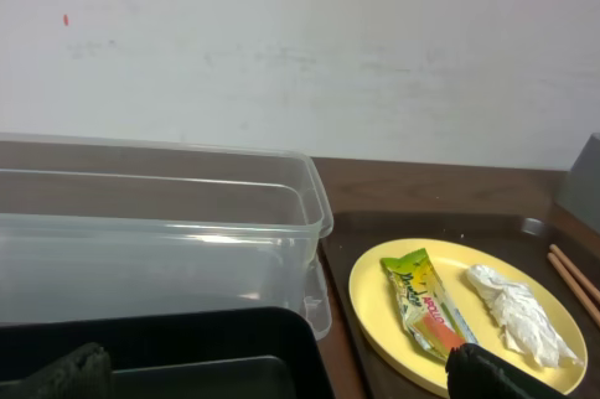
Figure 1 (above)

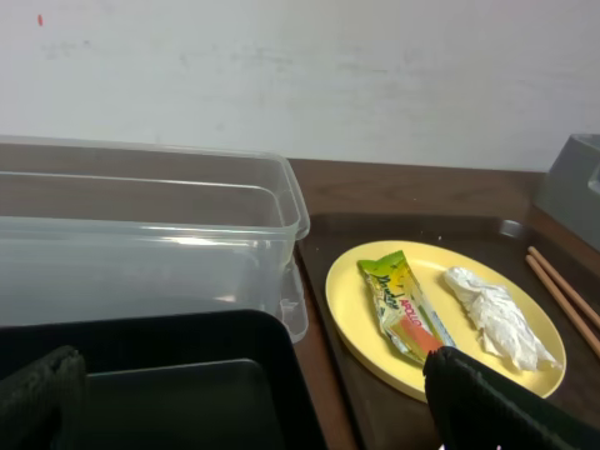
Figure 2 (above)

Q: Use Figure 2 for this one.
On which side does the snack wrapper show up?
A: right
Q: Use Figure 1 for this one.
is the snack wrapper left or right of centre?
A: right
